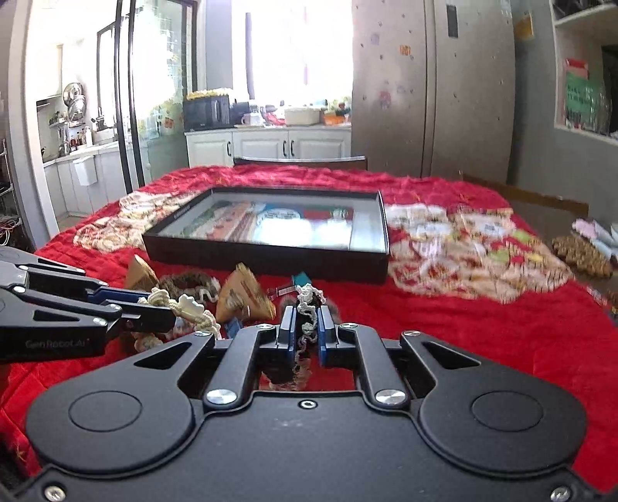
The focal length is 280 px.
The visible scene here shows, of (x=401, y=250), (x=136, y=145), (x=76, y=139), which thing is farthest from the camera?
(x=76, y=139)

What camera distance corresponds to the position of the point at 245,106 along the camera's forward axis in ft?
6.91

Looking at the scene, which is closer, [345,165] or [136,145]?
[345,165]

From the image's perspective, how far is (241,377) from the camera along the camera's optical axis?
0.06 m

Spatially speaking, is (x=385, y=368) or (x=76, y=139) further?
(x=76, y=139)

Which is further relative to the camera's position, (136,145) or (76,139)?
(76,139)

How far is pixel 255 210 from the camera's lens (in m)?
0.50

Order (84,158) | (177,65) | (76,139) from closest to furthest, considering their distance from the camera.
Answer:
(177,65)
(84,158)
(76,139)

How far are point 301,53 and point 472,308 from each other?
2.42 metres

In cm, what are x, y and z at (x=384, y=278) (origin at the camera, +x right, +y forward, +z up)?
(8.6, 30.9, -3.9)

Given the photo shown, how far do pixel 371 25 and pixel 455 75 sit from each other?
0.51 m

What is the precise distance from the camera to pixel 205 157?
2.15m

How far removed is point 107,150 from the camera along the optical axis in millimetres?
2149

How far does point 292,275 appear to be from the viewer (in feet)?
1.07

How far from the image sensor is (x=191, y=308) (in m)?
0.20

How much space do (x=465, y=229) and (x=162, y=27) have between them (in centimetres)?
262.5

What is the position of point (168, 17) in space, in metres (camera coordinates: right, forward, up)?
(-1.188, 1.683, 1.942)

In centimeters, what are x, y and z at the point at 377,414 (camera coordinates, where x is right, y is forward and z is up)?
(1.4, 5.1, -3.5)

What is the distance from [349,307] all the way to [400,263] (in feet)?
0.36

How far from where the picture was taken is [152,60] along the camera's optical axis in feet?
5.57

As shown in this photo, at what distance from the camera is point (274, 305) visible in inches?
11.21

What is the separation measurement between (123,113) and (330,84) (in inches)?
62.89

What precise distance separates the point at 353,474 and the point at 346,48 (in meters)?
2.47
